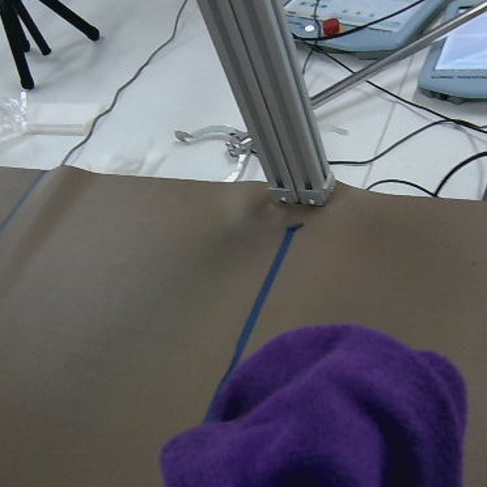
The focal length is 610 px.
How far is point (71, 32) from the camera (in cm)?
134.7
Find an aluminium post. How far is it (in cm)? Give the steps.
Location: (258, 73)
Edge pixels: (228, 81), (296, 59)
Size in the image = sqrt((296 - 228)^2 + (81 - 59)^2) = 71 px
True size: about 6.6 cm
Depth = focal length * true size / size in the image = 610 * 6.6 / 71 = 56.7 cm
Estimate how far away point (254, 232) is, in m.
0.648
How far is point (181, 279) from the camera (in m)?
0.636
